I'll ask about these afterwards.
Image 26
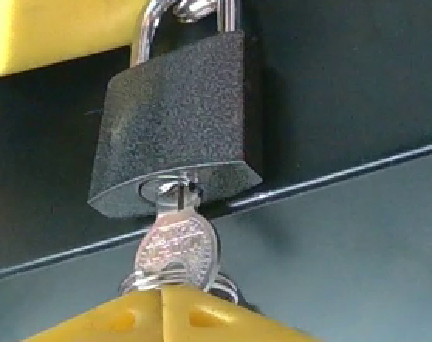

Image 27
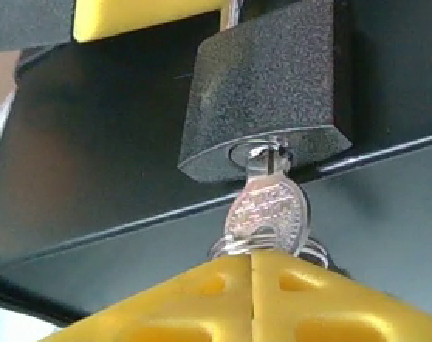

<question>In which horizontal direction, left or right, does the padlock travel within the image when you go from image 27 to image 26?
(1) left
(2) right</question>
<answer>(1) left</answer>
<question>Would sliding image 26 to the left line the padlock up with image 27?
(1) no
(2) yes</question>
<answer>(1) no</answer>
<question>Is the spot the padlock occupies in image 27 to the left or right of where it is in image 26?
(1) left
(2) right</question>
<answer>(2) right</answer>
